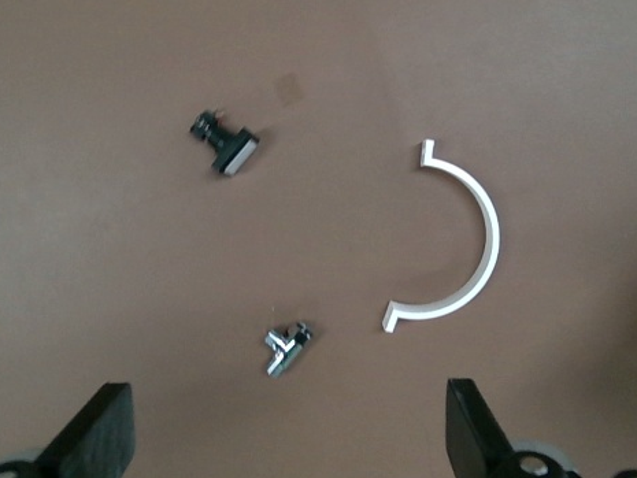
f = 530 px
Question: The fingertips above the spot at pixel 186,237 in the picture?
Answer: nope

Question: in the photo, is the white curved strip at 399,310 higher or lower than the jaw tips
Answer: higher

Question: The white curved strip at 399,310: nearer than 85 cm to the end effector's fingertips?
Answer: yep

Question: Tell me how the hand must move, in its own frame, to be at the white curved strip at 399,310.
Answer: 8.2 cm to the right, 8.6 cm down, 35.7 cm forward

